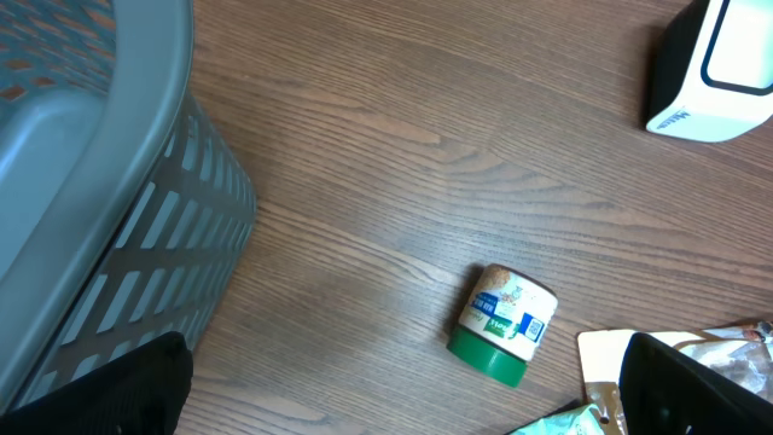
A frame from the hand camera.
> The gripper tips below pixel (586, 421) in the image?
nope
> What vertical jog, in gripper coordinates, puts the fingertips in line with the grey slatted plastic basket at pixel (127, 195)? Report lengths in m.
up 0.034 meters
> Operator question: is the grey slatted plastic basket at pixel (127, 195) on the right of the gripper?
nope
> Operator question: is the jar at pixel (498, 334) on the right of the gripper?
yep
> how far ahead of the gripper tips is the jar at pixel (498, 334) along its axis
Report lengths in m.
0.165 meters
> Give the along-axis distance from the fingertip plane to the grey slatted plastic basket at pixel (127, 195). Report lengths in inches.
0.8 inches
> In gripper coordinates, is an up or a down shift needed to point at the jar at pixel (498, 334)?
down
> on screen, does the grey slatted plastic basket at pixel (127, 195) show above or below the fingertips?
above
